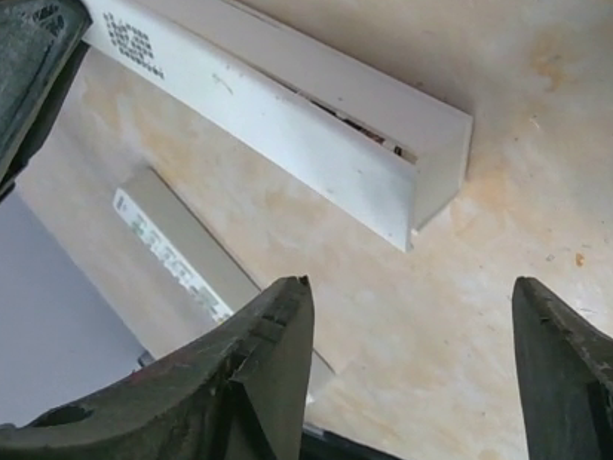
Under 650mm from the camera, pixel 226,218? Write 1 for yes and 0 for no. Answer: 1
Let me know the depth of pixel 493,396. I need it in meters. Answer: approx. 0.248m
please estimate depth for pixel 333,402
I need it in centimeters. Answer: approx. 38.9cm
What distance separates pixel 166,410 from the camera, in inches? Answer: approx. 3.1in
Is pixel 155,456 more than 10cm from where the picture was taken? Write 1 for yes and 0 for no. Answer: 0
